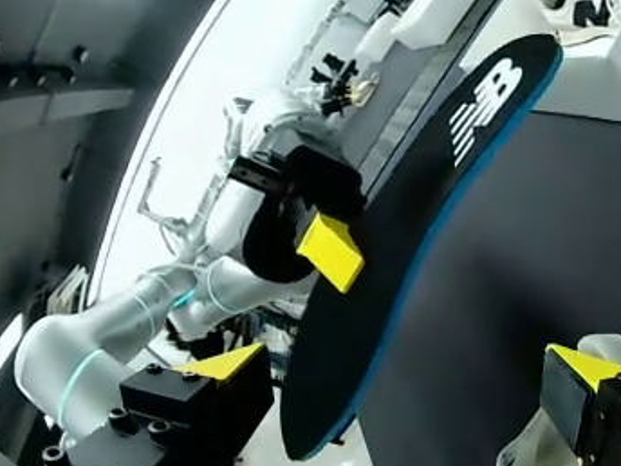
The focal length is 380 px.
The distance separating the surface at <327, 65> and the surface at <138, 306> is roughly 3.673 m.
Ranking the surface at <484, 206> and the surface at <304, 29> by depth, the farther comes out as the surface at <304, 29>.
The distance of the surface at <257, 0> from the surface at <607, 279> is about 4.771 m.
